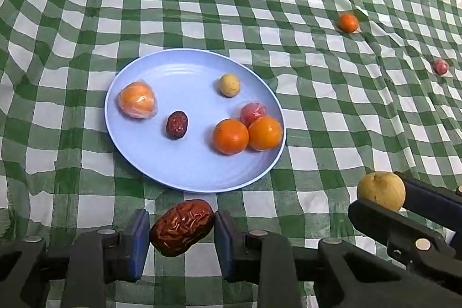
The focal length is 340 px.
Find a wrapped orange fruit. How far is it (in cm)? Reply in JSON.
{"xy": [138, 101], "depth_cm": 34.3}
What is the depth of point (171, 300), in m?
0.27
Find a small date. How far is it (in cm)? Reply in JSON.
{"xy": [176, 124], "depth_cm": 35.0}
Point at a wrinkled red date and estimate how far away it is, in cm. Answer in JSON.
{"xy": [180, 227], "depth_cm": 13.6}
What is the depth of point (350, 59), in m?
0.50
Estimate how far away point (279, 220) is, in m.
0.32
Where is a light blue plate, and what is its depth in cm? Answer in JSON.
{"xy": [189, 169], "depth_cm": 33.8}
